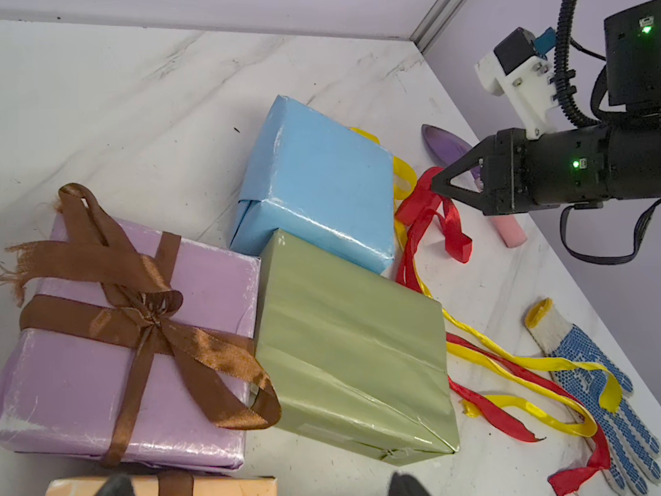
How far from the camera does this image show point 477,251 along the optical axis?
59.2cm

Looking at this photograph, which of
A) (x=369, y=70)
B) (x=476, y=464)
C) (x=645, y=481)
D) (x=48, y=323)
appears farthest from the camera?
(x=369, y=70)

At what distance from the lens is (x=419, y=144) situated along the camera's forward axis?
2.112ft

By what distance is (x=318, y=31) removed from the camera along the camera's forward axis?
69.1 cm

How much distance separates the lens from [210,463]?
23.1 cm

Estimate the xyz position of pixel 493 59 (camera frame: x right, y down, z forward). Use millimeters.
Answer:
(140, -157, 406)

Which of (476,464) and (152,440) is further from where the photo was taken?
(476,464)

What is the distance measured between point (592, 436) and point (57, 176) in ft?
1.990

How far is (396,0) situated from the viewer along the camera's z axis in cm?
73.4

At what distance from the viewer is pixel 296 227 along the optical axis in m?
0.355

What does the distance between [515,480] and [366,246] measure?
0.273 metres

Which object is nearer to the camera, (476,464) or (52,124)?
(52,124)

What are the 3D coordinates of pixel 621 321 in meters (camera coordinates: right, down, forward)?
(0.431, 0.106, 0.708)

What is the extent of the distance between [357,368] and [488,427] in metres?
0.214

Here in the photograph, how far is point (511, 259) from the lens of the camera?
62.6cm

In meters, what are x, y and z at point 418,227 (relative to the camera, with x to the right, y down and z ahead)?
(0.102, -0.023, 0.540)

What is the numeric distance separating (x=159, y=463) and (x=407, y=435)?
0.177 metres

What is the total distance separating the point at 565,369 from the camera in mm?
543

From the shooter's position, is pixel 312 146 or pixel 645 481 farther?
pixel 645 481

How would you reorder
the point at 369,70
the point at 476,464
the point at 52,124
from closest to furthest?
1. the point at 52,124
2. the point at 476,464
3. the point at 369,70

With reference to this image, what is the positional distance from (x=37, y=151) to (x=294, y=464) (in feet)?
1.072

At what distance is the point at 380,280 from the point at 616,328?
0.521 m

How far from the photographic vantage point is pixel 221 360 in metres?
0.249
